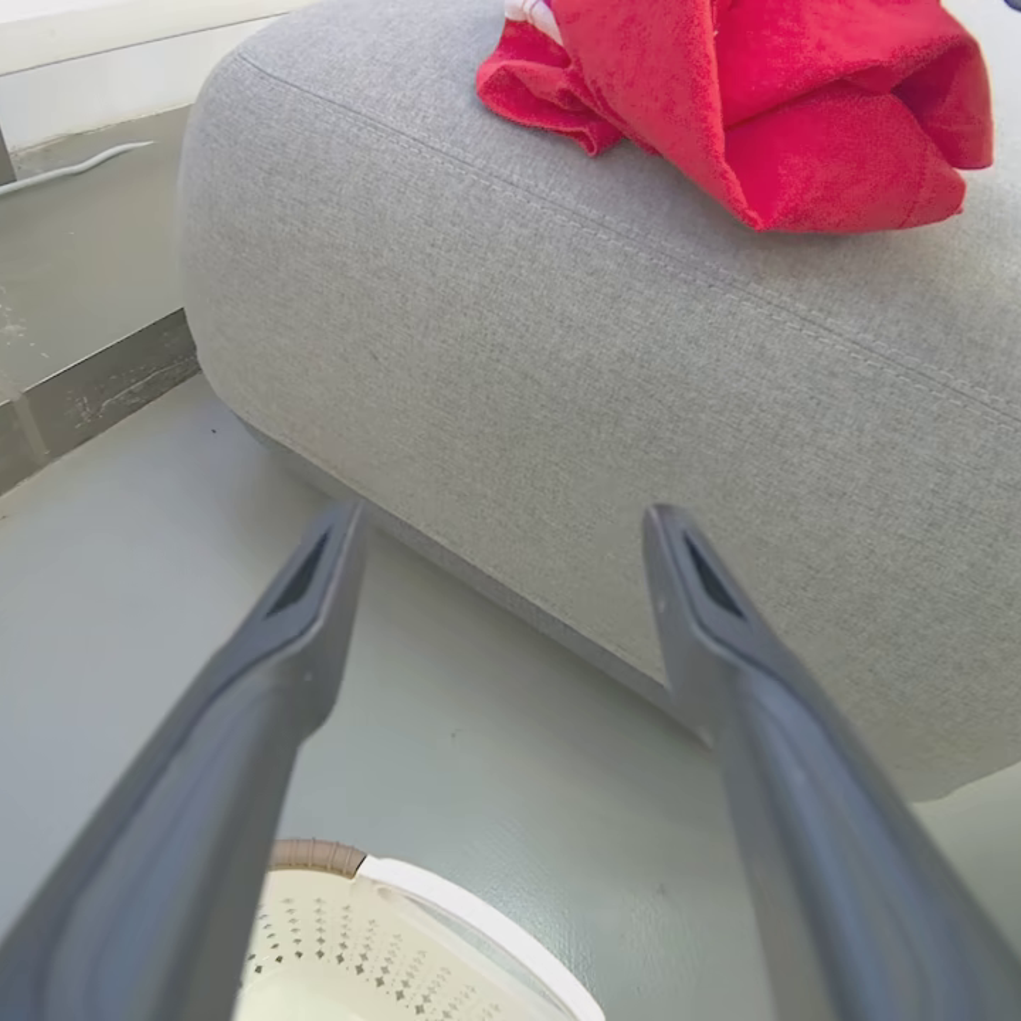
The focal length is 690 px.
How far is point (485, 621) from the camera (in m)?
0.516
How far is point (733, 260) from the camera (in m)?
0.278
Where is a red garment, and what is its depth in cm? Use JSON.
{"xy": [813, 101], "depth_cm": 24.4}
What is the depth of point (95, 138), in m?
0.770
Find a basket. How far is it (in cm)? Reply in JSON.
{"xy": [385, 945], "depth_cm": 30.3}
